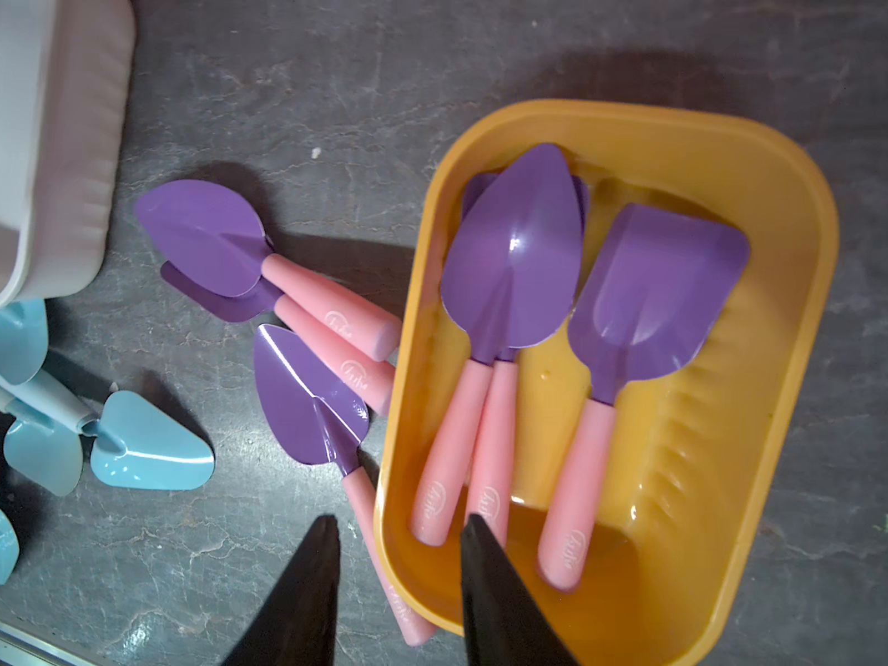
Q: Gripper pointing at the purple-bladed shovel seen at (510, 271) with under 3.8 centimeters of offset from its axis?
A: no
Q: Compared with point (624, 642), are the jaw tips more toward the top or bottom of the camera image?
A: top
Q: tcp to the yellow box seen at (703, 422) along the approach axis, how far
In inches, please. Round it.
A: 4 inches
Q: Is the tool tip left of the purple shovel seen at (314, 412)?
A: no
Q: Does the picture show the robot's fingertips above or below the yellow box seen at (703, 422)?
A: below
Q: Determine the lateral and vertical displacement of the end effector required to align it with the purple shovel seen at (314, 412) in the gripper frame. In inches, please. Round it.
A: left: 2 inches, down: 3 inches
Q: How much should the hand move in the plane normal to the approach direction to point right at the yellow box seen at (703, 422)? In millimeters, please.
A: right: 157 millimeters, down: 39 millimeters
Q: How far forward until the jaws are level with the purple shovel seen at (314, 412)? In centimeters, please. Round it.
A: 15 centimeters
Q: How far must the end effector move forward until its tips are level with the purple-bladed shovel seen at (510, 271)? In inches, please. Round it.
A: 5 inches
